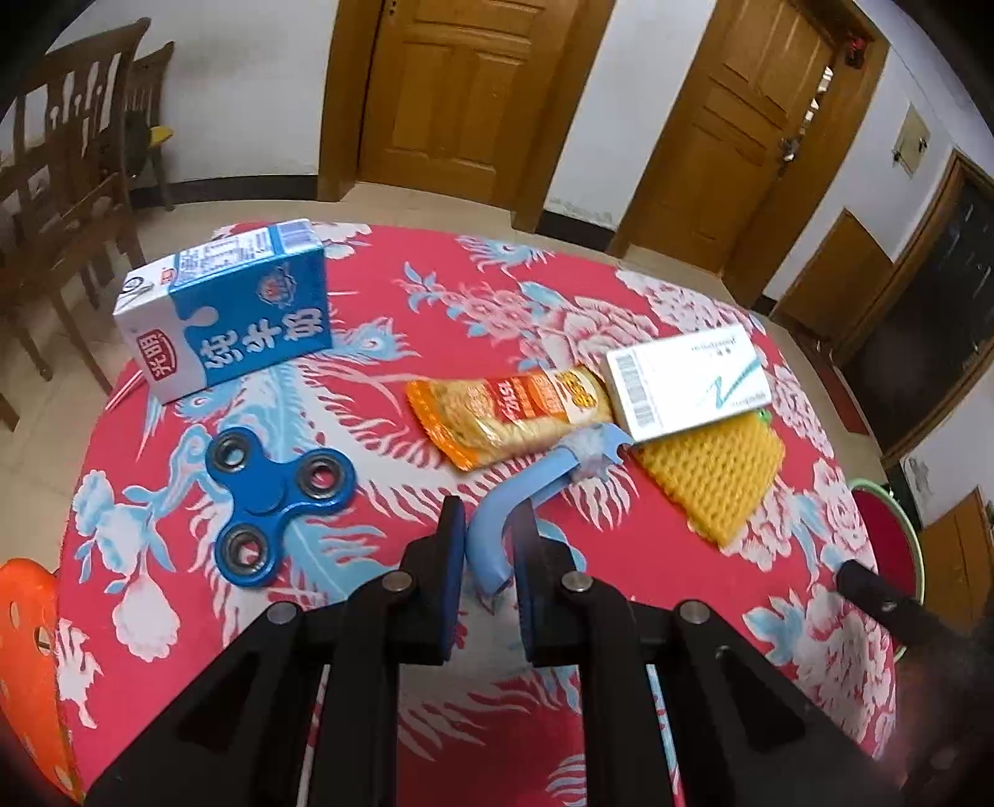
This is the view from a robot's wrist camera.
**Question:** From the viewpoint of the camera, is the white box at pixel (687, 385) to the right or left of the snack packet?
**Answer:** right

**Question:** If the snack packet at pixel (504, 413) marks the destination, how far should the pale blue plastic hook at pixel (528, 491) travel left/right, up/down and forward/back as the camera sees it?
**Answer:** 0.6 centimetres to the left / 2.4 centimetres up / 5.1 centimetres forward

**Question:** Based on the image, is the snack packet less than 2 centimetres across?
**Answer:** no

